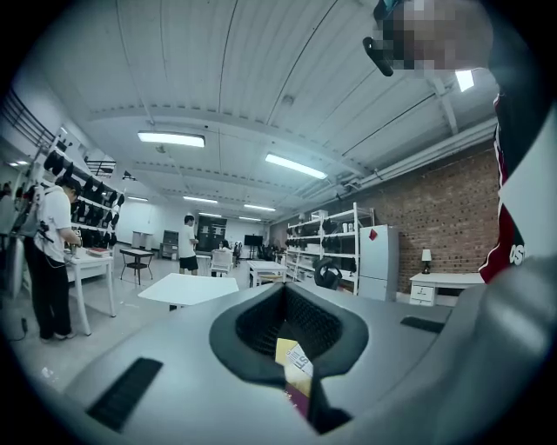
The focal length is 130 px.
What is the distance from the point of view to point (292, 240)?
4.450m

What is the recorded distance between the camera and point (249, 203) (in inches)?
193.40

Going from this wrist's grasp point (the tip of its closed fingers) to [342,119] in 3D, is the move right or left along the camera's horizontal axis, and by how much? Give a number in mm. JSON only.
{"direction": "right", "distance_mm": 889}

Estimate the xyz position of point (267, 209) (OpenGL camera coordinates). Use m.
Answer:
(-0.487, 0.439, -4.937)

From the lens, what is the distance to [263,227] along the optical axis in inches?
233.01

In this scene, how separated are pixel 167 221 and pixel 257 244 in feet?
12.508

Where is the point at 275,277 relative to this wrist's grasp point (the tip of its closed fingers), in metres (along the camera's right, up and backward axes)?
(-0.087, -0.847, -1.856)

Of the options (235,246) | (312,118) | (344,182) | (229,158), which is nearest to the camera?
(312,118)

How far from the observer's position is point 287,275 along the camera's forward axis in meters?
4.516

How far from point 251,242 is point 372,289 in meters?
4.471

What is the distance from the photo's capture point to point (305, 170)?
231.3 cm

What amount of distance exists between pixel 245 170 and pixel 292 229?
2.485 metres

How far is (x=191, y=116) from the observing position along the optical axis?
1345 mm

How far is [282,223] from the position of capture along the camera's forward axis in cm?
548.6

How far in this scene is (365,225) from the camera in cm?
269.4

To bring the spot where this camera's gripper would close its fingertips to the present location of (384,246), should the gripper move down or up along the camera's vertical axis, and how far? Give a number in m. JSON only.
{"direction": "down", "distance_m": 0.355}

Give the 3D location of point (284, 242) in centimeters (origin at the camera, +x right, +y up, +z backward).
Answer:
(14.9, -87.4, -527.1)

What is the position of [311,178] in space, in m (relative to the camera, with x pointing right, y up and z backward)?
(0.805, 1.107, -3.319)

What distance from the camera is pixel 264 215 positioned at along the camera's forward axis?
213.74 inches

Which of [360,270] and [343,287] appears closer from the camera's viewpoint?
[360,270]

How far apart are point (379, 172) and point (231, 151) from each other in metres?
2.947

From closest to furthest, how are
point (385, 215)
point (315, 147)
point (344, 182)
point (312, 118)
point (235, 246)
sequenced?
point (312, 118) < point (315, 147) < point (385, 215) < point (344, 182) < point (235, 246)

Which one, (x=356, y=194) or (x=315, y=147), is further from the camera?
(x=356, y=194)

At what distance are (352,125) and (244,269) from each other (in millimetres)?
5630

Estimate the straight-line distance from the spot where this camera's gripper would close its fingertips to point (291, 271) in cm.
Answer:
447.4

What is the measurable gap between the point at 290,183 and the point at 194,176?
2666 mm
